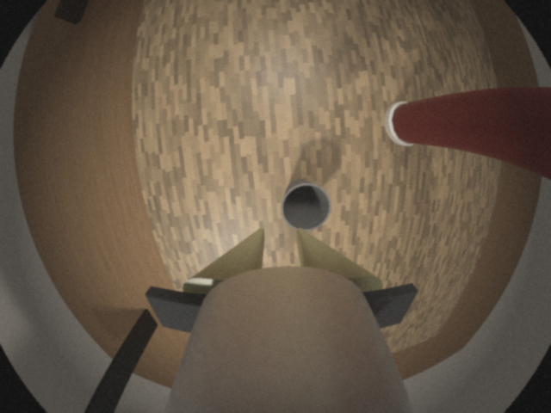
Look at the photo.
closer one (pixel (452, 152), pixel (403, 50)): pixel (403, 50)
the cup at (305, 205) / pixel (403, 50) distance: 16.3 in
direct distance pixel (173, 209)–pixel (430, 258): 26.7 in
the cup at (305, 205) distance to camera: 13.7 in
depth to pixel (334, 212): 14.4 in
depth of pixel (430, 258): 16.0 in
